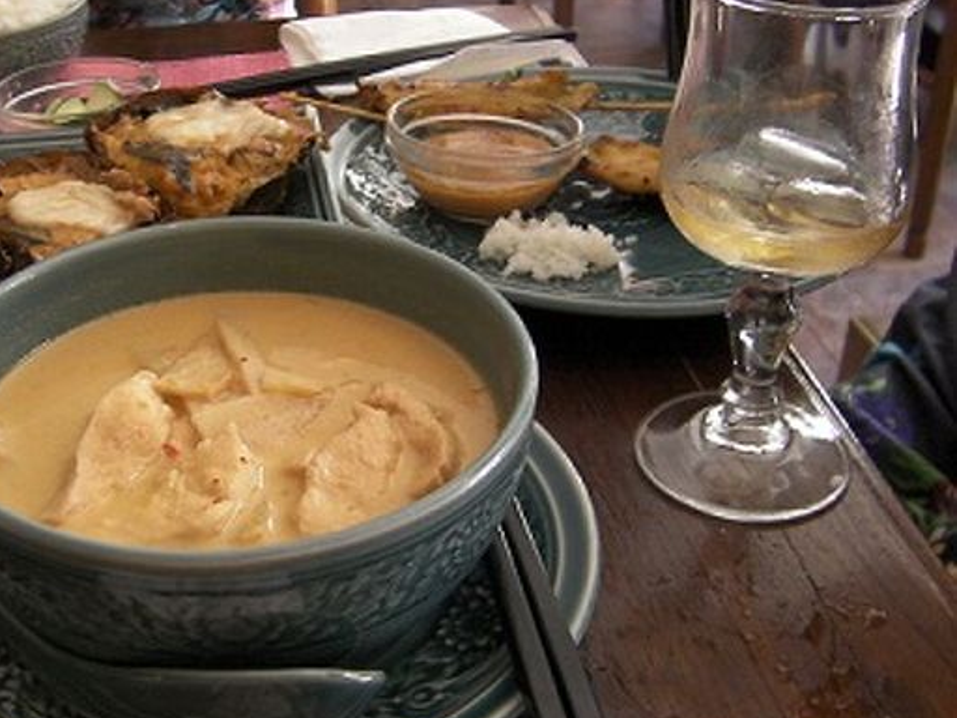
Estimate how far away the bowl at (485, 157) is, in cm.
56.4
